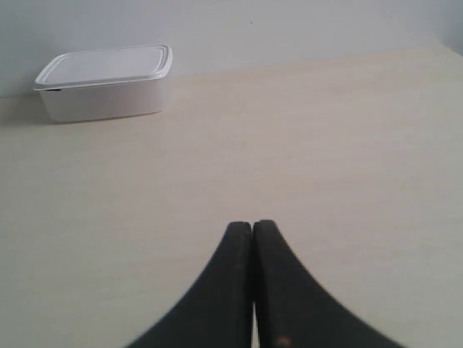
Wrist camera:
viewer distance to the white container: 22 inches
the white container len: 7 inches
